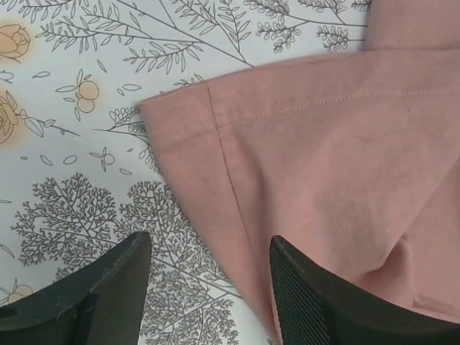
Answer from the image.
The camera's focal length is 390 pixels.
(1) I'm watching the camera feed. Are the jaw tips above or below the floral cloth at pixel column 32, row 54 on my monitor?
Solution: below
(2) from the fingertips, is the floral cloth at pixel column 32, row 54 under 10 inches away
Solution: yes
